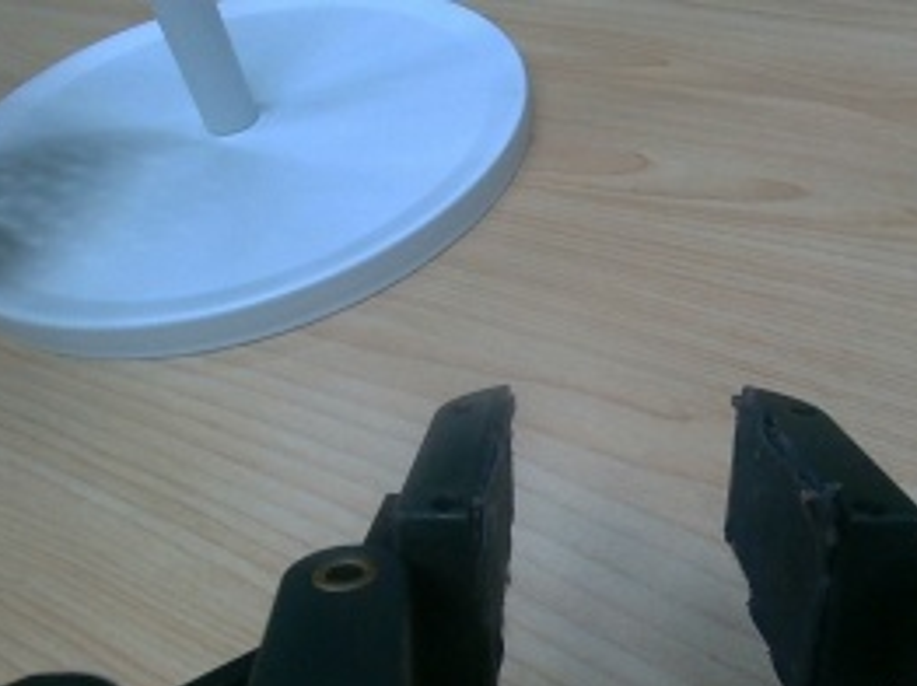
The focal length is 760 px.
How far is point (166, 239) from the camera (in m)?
0.231
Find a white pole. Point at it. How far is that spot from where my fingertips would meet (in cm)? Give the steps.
Where the fingertips would meet: pixel (608, 463), depth ≈ 11.2 cm
White pole: pixel (222, 82), depth ≈ 25.3 cm
Forward = object depth - fingertip depth = 25.3 - 11.2 = 14.1 cm
Right of the fingertips ≈ -11.8 cm
Down from the fingertips ≈ -11.9 cm
Total distance = √(forward² + right² + down²) = √(14.1² + (-11.8)² + (-11.9)²) = 21.9 cm
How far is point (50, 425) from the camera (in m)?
0.201
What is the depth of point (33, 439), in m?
0.199
